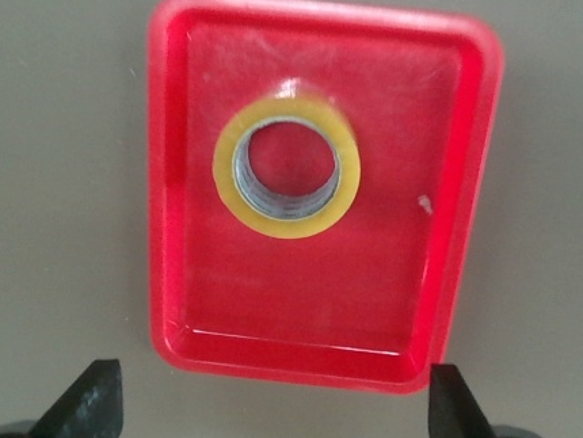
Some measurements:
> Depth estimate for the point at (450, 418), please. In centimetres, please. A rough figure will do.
Approximately 13 centimetres
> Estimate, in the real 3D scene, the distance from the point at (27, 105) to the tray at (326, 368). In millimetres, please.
Approximately 351 millimetres
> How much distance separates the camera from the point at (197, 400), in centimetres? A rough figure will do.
Approximately 55 centimetres
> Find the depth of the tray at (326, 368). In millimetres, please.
Approximately 494 millimetres
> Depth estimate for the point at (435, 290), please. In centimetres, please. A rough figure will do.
Approximately 46 centimetres
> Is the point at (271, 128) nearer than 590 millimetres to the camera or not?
Yes
